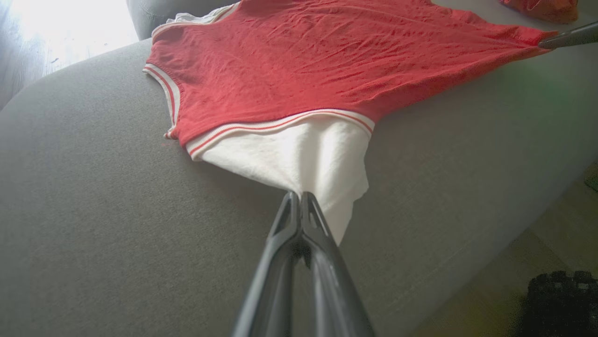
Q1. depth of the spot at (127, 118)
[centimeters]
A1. 24.1

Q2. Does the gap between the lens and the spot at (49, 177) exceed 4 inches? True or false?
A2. true

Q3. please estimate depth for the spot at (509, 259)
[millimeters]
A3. 538

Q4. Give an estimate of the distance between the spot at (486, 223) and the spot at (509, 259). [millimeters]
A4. 508

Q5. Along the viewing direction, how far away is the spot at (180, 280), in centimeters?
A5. 16.4

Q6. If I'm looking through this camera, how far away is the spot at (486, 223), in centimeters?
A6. 21.2

